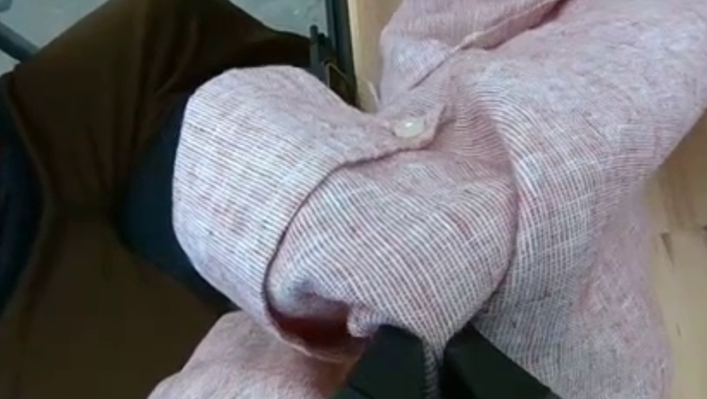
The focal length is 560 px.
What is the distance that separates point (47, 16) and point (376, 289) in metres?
2.189

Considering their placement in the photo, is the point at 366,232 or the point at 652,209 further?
the point at 652,209

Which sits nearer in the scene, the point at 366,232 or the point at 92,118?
the point at 366,232

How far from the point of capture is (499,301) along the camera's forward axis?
4.41 inches

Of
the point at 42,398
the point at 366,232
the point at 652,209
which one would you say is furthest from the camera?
the point at 42,398

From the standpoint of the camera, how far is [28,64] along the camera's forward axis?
0.762 metres

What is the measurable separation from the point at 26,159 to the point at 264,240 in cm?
72.7

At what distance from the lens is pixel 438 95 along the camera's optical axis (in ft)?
0.472

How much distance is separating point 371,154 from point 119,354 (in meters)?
0.586

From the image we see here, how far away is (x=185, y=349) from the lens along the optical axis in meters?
0.637

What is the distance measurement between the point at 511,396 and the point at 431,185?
49 mm

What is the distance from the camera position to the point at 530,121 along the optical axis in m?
0.128

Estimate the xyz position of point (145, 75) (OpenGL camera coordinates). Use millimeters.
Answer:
(-275, 163, -769)

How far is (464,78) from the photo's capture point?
0.472 feet

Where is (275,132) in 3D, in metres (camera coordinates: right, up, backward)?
(-0.015, 0.013, -0.113)

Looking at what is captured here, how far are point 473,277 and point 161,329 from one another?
0.618 meters

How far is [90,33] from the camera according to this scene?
0.771 meters

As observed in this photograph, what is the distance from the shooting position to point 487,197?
11.1 centimetres

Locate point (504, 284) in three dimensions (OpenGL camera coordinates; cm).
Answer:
(3.0, -1.7, -11.0)

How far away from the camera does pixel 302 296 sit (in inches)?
4.05

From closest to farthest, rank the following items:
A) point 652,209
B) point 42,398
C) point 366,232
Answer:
point 366,232
point 652,209
point 42,398

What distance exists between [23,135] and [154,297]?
0.269m

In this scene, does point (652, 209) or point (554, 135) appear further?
point (652, 209)
